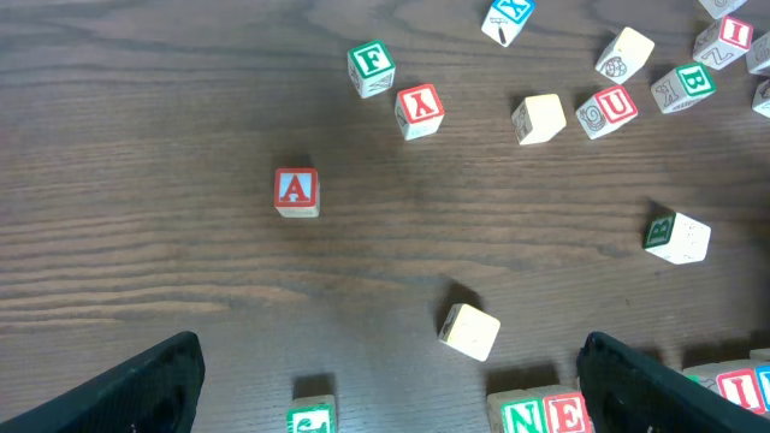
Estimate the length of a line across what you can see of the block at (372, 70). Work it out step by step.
Physical size ≈ 3.9 cm
Opposite edges: (362, 46), (382, 91)
Size in the image = sqrt((382 - 362)^2 + (91 - 46)^2) = 49 px
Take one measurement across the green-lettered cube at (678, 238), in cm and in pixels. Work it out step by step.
Physical size ≈ 3.7 cm
Opposite edges: (669, 260), (687, 218)
Size in the image = sqrt((687 - 669)^2 + (260 - 218)^2) = 46 px
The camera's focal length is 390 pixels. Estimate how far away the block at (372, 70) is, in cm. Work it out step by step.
Depth = focal length * physical size / size in the image = 390 * 3.9 / 49 = 31.0 cm
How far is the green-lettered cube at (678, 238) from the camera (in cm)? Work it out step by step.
Depth = focal length * physical size / size in the image = 390 * 3.7 / 46 = 31.4 cm
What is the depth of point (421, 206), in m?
0.323
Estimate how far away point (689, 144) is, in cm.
35.9
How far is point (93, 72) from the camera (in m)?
0.328
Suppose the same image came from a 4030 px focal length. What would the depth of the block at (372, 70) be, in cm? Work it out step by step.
Depth = focal length * physical size / size in the image = 4030 * 3.9 / 49 = 320.8 cm
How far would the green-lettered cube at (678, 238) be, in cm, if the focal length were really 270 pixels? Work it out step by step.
Depth = focal length * physical size / size in the image = 270 * 3.7 / 46 = 21.7 cm
